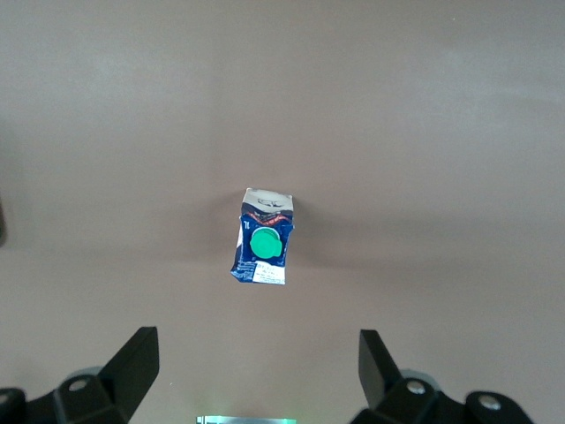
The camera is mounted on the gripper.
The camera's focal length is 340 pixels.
Guess how far the spot at pixel (x=99, y=169) is from the lens. [m]
approx. 0.543 m

how far away is the spot at pixel (x=472, y=349) from the camera in this shot
[m]
approx. 0.636 m

The spot at pixel (x=472, y=349) from the spot at pixel (x=498, y=215), distance? [m]
approx. 0.259 m

Would the spot at pixel (x=104, y=194) be more than 0.7 m from the camera in this shot? Yes or no?
no

From the camera, how far is the spot at pixel (x=508, y=167)? [m]
approx. 0.556 m

Please give distance of the spot at pixel (x=508, y=167) from the spot at pixel (x=99, y=169). [m]
approx. 0.665 m

